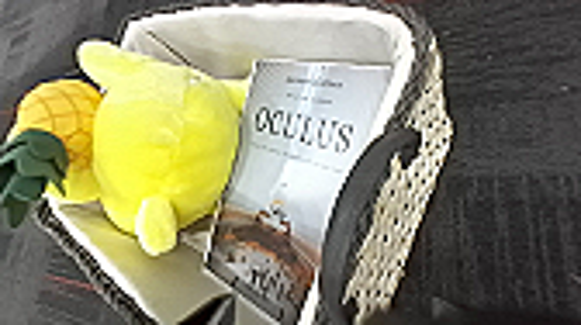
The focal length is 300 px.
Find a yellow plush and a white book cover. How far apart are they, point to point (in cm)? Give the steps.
Yellow plush: at (167, 115), depth ≈ 29.2 cm
White book cover: at (312, 108), depth ≈ 29.3 cm
Gap across the image ≈ 14.1 cm
Depth gap = 29.3 − 29.2 = 0.1 cm
Total distance = √(gap across the image² + depth gap²) = √(14.1² + 0.1²) = 14.1 cm
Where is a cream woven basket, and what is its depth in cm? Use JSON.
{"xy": [223, 36], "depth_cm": 33.5}
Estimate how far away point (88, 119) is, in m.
0.311
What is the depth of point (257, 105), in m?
0.339
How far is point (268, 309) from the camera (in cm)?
31.2
